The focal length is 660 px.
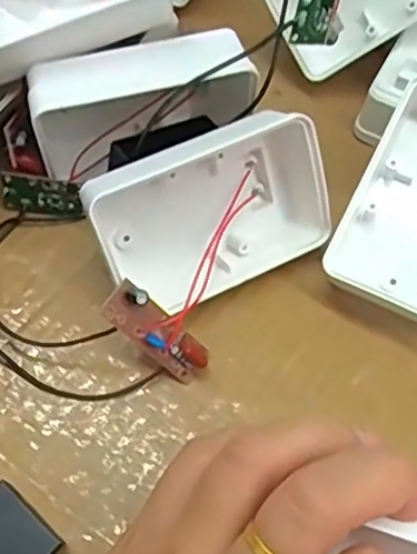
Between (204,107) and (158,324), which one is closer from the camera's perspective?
(158,324)

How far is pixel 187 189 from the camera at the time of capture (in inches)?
10.28

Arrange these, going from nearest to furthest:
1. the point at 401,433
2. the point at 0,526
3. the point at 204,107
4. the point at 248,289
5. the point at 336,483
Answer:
1. the point at 336,483
2. the point at 0,526
3. the point at 401,433
4. the point at 248,289
5. the point at 204,107

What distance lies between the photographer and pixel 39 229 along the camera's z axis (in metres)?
0.286

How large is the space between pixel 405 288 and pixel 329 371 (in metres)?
0.046

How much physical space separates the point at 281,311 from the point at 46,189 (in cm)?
11.0

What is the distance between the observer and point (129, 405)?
24.6 centimetres

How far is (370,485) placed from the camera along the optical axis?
0.514 ft

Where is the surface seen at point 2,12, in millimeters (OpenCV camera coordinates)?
(-81, -104, 270)

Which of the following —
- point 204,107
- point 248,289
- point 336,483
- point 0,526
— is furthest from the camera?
point 204,107

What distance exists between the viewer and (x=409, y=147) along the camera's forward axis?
281 millimetres

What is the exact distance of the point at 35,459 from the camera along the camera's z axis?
233mm

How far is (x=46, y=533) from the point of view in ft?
0.675

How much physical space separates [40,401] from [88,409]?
18mm

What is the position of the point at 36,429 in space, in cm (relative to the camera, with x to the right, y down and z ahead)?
(-6.2, 5.5, 23.9)

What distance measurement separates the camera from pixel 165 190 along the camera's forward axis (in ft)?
0.847

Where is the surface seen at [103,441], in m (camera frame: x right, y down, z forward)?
(-0.038, 0.059, 0.238)

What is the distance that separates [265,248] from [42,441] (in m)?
0.115

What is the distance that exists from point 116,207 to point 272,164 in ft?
0.220

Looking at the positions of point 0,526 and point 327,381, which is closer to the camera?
point 0,526

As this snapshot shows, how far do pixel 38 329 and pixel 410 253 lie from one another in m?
0.152

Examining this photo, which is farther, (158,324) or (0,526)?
(158,324)

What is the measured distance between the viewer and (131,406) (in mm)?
245
